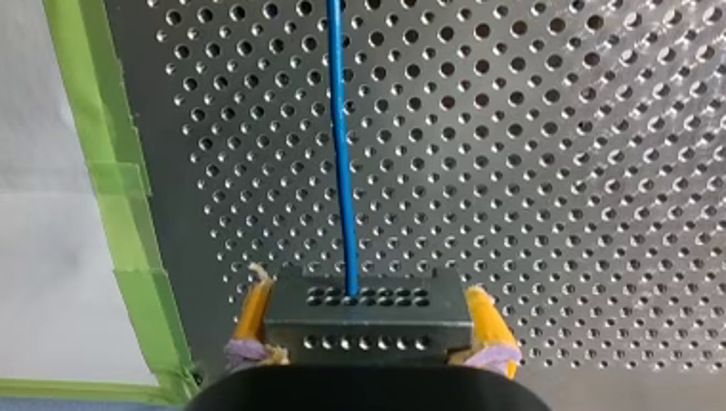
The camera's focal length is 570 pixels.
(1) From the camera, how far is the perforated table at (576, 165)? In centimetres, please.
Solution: 35.9 centimetres
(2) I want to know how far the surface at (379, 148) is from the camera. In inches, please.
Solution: 14.6 inches
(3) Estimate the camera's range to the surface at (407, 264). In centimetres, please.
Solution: 41.1 centimetres
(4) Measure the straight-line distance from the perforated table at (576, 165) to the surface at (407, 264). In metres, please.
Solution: 0.131 metres
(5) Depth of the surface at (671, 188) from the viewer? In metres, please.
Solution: 0.359 metres
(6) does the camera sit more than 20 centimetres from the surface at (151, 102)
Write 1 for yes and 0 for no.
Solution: 1
